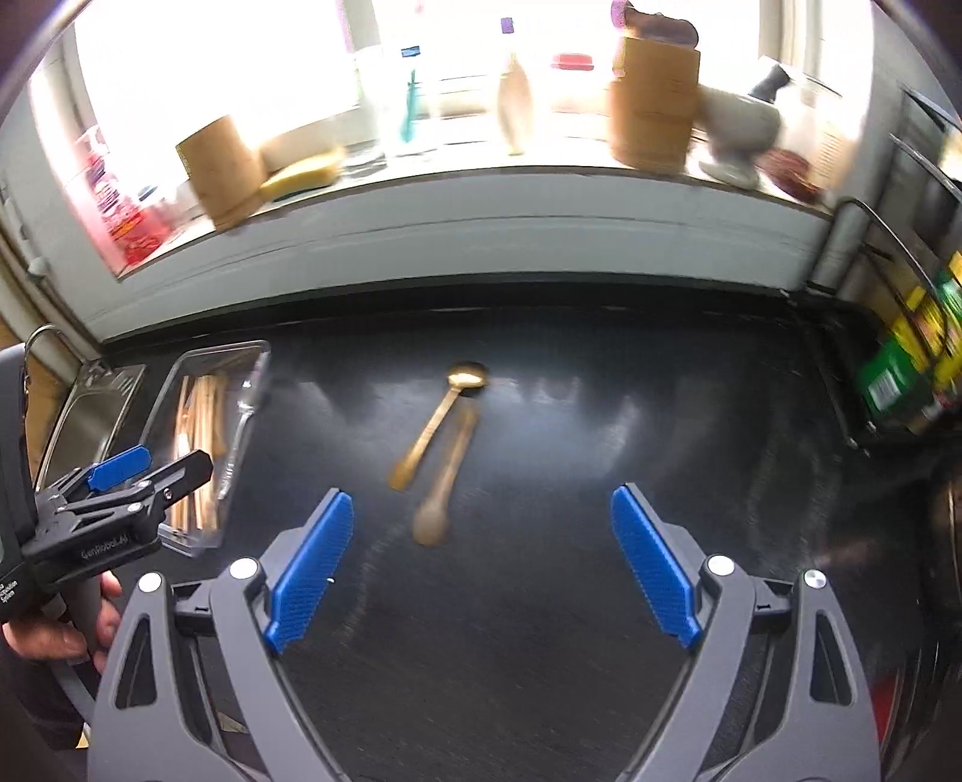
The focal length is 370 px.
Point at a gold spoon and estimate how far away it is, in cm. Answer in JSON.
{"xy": [462, 376], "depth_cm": 38.5}
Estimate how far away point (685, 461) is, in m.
0.309
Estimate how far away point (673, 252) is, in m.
0.364
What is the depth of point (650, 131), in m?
0.252
